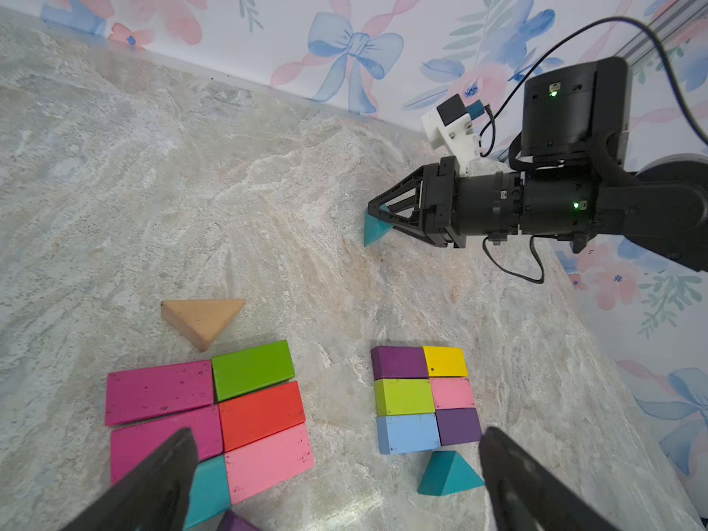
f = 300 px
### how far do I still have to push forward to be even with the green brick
10.7 centimetres in the pointing direction.

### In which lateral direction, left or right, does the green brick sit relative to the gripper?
Left, as far as I can tell.

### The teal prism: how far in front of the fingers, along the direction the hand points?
27.6 centimetres along the approach axis.

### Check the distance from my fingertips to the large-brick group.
I estimate 15.4 centimetres.

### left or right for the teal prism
The answer is right.

